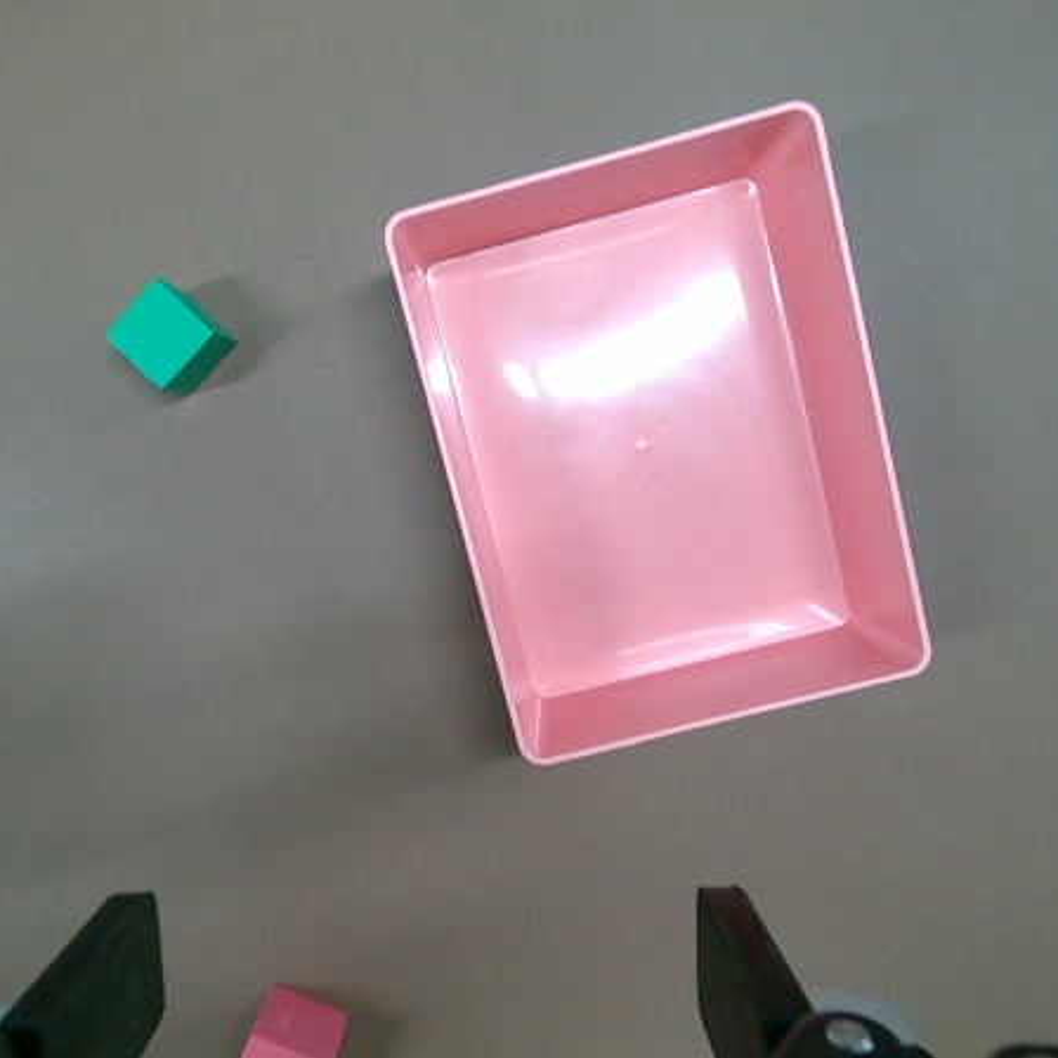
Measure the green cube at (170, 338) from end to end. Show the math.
True span ≈ 5.2 cm
Endpoints: (142, 369), (200, 307)
Apparent span = sqrt((200 - 142)^2 + (369 - 307)^2) = 85 px
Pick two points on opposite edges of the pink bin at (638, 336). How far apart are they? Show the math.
True span ≈ 32.4 cm
Endpoints: (598, 159), (736, 713)
Apparent span = sqrt((736 - 598)^2 + (713 - 159)^2) = 571 px
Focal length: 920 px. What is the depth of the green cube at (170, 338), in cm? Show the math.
Depth = focal length * true span / apparent span = 920 * 5.2 / 85 = 56.3 cm
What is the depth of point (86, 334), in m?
0.60
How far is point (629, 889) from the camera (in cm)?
64.1
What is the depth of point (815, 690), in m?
0.53
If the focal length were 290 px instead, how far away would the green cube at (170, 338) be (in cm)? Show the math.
Depth = focal length * true span / apparent span = 290 * 5.2 / 85 = 17.7 cm
